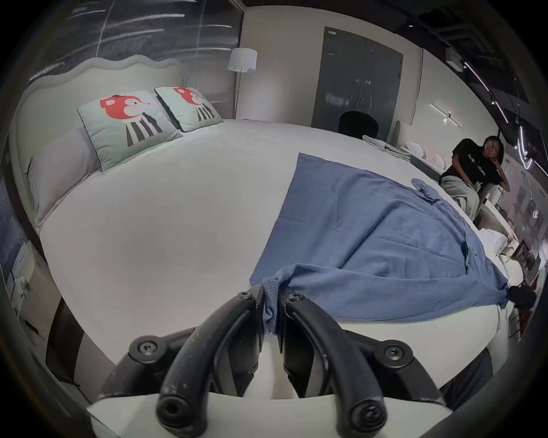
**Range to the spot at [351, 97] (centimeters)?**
It's roughly 202.9 cm from the lens.

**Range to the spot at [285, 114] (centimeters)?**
It's roughly 240.4 cm from the lens.

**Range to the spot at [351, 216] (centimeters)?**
It's roughly 24.4 cm from the lens.

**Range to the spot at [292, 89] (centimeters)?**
It's roughly 211.2 cm from the lens.

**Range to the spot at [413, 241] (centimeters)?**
It's roughly 20.7 cm from the lens.

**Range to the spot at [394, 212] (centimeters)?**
It's roughly 27.0 cm from the lens.

